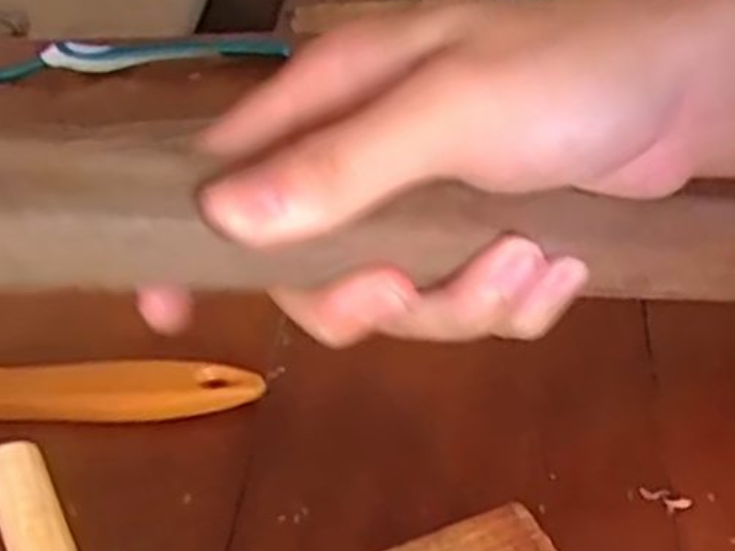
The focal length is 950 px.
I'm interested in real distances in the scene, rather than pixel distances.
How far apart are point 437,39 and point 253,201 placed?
0.058 metres

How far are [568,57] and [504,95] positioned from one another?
18mm

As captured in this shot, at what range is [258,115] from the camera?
250mm

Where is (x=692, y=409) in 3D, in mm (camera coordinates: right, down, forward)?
(106, 43, 298)

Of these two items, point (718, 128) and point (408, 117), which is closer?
point (408, 117)

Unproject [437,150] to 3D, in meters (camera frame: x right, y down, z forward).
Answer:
(0.017, -0.028, 0.227)

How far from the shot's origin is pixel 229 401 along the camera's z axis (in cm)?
32.6

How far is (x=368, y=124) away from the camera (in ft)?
0.748

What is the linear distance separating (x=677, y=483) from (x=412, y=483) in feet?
0.270

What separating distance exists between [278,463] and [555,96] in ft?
0.491

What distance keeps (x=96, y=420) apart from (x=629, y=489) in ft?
0.582

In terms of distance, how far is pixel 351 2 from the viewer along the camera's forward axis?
4.081 ft

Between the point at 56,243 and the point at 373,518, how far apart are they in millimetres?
120

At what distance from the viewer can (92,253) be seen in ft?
0.752

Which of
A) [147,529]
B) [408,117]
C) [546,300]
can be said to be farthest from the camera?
[147,529]

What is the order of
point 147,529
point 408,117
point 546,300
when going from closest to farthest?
point 408,117
point 546,300
point 147,529

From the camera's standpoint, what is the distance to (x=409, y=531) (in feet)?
0.918

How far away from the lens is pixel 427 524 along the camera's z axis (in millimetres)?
281

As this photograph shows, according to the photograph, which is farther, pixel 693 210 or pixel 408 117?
pixel 693 210

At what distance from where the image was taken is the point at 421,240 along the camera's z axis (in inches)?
9.64

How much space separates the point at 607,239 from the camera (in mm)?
261

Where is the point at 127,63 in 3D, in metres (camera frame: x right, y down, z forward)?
(-0.121, -0.107, 0.542)
